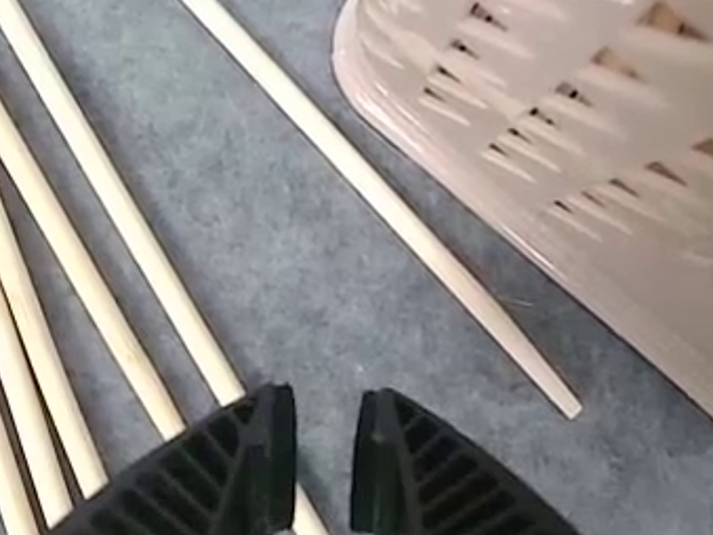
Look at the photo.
- Find the distance between the surface at (653, 481) and the camera. (in centimeters)
- 20.8cm
- I'd like the distance from the camera to the surface at (76, 255). (in centimeters)
- 20.1cm
- Which is nearer to us in this shot, the surface at (177, 474) or the surface at (562, 483)?
- The surface at (177, 474)
- Checking: how far is the surface at (709, 456) from my camera right now, in centimeters?
- 20.9cm
- Give the 3D distance separating the surface at (709, 456) and the surface at (653, 481). (in centimeters)
- 1.4cm
- distance camera the surface at (489, 279)
(in centimeters)
- 20.8cm
- Compute the depth of the surface at (337, 460) in camera coordinates. (in centimeters)
- 20.4cm
- Based on this photo, what's the distance between the surface at (562, 483) and the surface at (489, 279), in centimeters?
- 4.6cm
